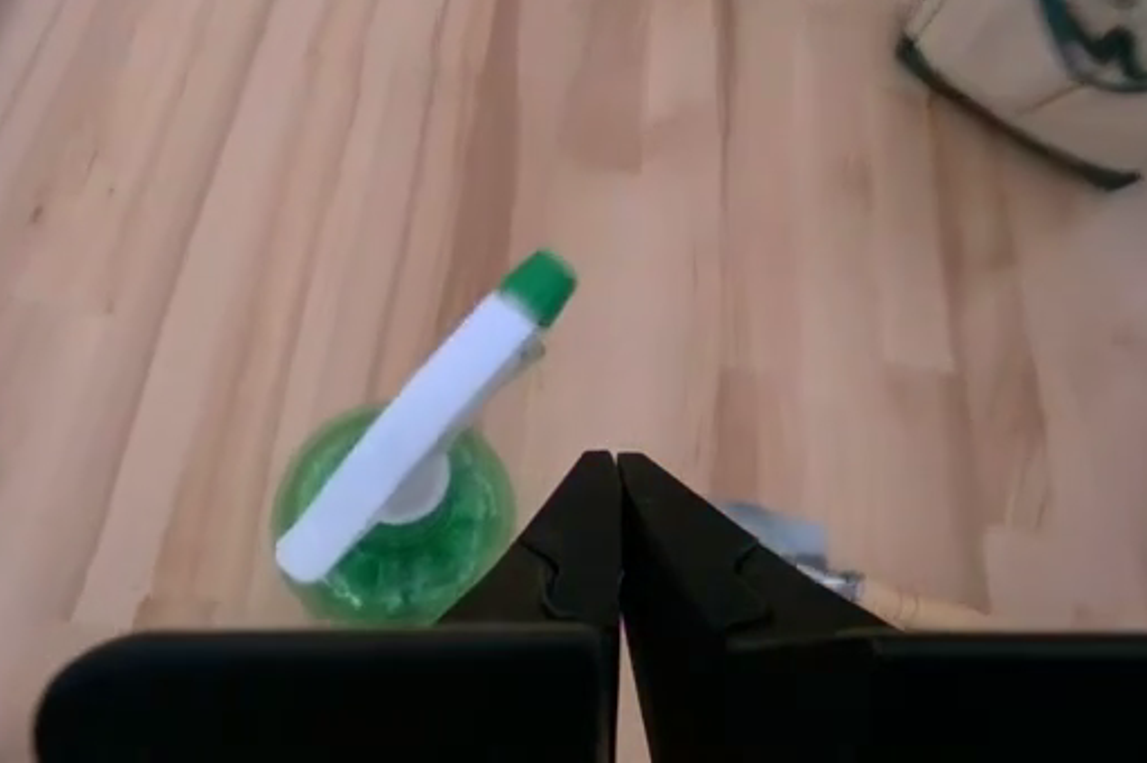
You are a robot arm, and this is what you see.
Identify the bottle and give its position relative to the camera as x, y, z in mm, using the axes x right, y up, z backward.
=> (-46, -37, -166)
